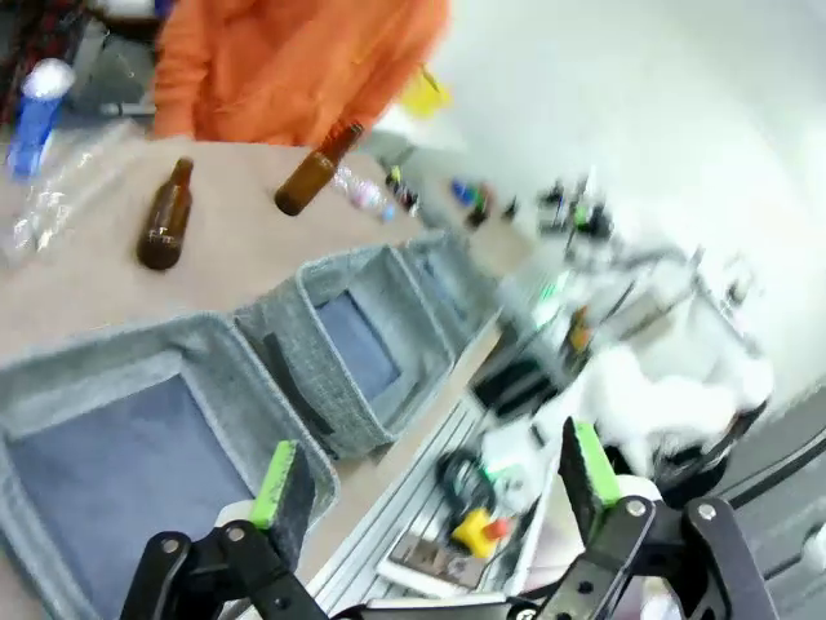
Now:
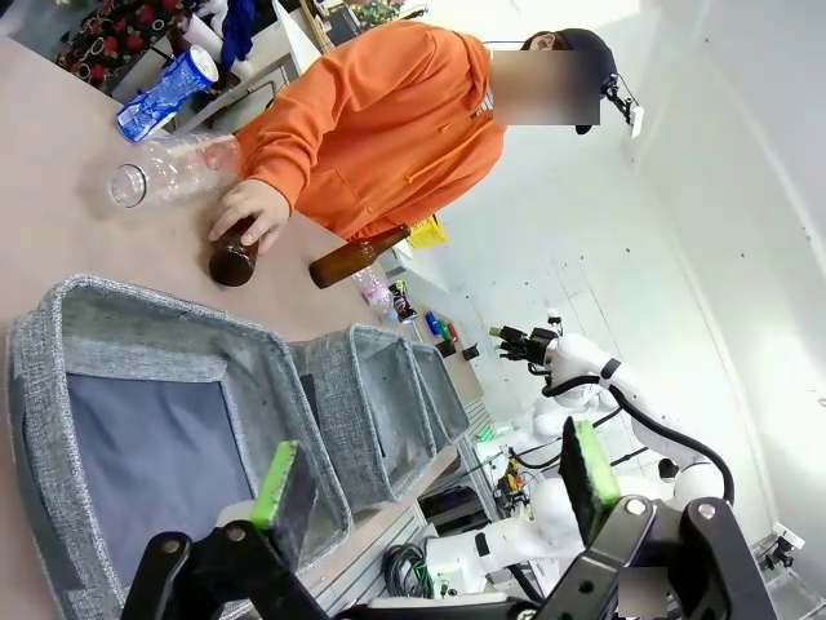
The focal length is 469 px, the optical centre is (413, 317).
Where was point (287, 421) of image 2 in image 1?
[254, 393]
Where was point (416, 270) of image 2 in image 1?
[427, 143]
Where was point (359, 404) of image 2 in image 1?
[327, 351]
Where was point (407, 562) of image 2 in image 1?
[462, 466]
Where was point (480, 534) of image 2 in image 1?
[534, 418]
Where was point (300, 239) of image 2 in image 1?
[256, 170]
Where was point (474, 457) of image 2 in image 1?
[531, 324]
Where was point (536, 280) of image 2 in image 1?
[560, 123]
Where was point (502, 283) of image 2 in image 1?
[526, 134]
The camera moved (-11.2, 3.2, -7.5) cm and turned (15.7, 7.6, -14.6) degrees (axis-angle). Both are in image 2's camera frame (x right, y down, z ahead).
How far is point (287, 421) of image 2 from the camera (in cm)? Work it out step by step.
In image 1: (254, 393)
Lens distortion: too large to triangulate
Depth ≈ 45.7 cm
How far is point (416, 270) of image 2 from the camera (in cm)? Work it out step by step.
In image 1: (427, 143)
Lens distortion: too large to triangulate
Depth ≈ 228.7 cm
